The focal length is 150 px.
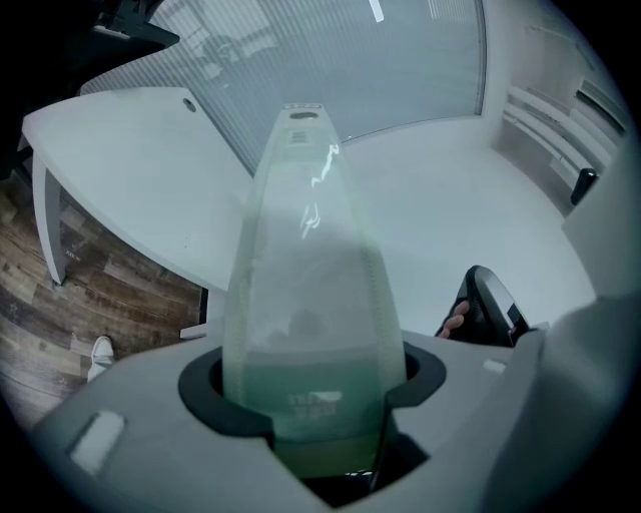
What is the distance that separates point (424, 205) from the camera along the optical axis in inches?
26.25

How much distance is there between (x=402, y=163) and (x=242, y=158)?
2.990 feet

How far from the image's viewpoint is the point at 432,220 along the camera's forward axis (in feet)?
2.035

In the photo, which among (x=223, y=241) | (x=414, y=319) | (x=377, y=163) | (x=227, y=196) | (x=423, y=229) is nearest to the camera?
(x=223, y=241)

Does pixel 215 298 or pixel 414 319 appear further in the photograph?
pixel 215 298

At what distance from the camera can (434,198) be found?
66.3 cm

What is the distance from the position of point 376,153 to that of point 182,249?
36.81 inches

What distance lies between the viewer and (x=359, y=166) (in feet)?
2.536

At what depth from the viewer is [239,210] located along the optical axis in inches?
18.65

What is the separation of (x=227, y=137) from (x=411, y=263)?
0.961 metres

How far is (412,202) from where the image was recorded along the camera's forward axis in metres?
0.698

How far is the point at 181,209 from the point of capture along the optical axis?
24.0 cm

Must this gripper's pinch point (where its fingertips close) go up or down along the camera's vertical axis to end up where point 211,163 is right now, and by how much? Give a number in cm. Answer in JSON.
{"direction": "up", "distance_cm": 34.5}

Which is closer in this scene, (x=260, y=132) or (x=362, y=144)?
(x=260, y=132)

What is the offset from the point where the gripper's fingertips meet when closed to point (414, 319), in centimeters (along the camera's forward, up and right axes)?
(38.6, -19.3, 35.3)

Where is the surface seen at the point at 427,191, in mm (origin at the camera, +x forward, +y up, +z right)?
(694, 347, 592)

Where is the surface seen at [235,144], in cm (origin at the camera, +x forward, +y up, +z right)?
(53.4, 49.1, -37.3)

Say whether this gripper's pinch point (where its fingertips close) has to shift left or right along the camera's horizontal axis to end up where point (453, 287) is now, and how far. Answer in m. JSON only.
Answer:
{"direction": "right", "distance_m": 0.522}

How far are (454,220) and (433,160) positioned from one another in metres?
0.512

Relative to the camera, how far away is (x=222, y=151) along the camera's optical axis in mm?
464

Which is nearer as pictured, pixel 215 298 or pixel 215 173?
pixel 215 173

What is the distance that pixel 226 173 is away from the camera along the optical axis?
0.459 m

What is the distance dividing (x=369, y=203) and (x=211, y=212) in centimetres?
73.3

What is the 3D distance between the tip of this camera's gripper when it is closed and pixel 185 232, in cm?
31.5

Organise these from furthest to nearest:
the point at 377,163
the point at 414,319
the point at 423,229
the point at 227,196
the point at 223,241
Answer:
1. the point at 377,163
2. the point at 423,229
3. the point at 414,319
4. the point at 227,196
5. the point at 223,241

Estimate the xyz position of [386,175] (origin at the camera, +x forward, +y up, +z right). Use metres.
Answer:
(0.833, 0.491, 0.413)

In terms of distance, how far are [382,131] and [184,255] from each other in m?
0.937
